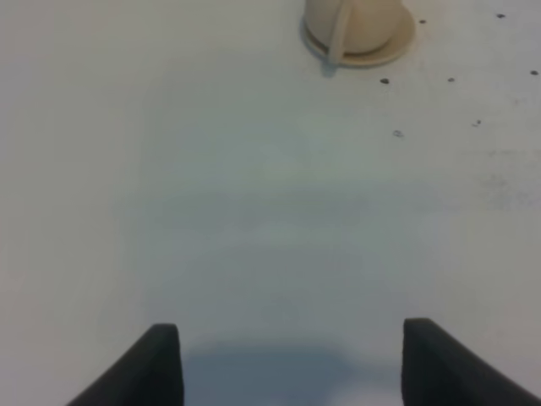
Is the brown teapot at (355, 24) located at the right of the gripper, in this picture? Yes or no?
yes
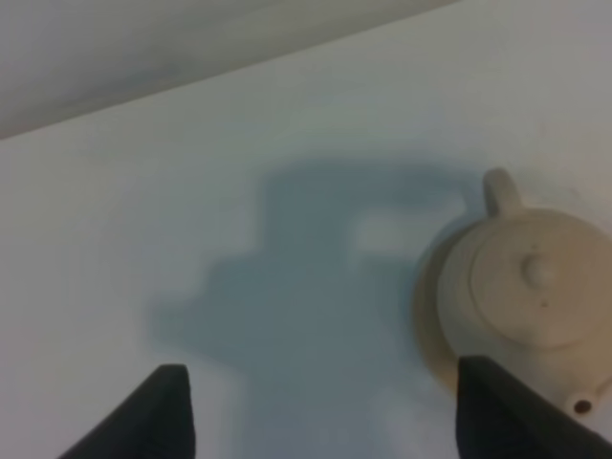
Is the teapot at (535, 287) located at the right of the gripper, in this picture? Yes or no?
yes
